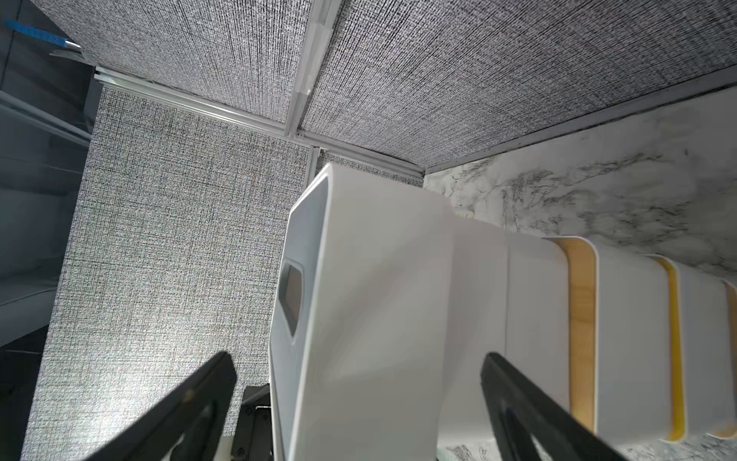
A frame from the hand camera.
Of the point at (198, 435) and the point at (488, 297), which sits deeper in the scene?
The point at (488, 297).
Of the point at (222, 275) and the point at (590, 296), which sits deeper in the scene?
The point at (222, 275).
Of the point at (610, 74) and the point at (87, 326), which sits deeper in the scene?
The point at (87, 326).
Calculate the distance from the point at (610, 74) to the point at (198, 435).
53.8 cm.
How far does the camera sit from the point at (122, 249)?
69.5 cm.
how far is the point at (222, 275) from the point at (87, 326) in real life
33.4 cm.
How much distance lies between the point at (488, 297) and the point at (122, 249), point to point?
90.0 cm.
